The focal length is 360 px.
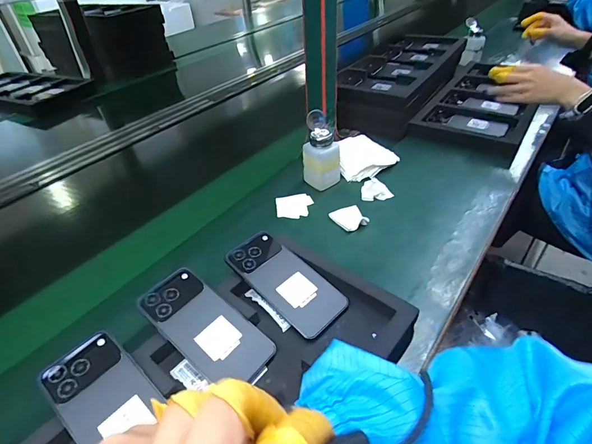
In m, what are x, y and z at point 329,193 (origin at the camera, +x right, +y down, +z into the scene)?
(0.062, -0.053, 0.657)

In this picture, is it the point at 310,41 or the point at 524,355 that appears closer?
the point at 524,355

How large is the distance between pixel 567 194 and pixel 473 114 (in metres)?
0.300

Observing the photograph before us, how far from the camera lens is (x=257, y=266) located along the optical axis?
0.471 meters

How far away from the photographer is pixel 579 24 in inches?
48.44

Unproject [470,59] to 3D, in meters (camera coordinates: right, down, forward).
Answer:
(0.496, -0.464, 1.029)

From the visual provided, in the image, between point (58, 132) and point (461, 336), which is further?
point (58, 132)

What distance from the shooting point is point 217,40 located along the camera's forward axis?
220.5 centimetres

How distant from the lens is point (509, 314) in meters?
0.725

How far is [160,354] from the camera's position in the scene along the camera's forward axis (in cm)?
40.1

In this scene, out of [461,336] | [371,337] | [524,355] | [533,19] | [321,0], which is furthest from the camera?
[533,19]

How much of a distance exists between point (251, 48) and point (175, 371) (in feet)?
6.585

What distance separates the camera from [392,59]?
936 mm

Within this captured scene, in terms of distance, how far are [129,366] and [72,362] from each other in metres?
0.055

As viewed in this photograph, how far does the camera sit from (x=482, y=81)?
928 mm

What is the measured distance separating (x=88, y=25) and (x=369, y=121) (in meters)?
0.925

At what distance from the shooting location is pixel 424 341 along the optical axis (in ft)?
1.396

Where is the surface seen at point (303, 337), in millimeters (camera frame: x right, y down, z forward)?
(9, 134, 419)

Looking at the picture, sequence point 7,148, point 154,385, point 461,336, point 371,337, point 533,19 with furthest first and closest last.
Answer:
point 7,148, point 533,19, point 461,336, point 371,337, point 154,385

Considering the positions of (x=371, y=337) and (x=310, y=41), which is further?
(x=310, y=41)

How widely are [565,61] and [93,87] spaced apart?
4.622ft

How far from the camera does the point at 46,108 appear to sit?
101.7 cm

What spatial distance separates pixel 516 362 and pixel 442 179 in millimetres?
427
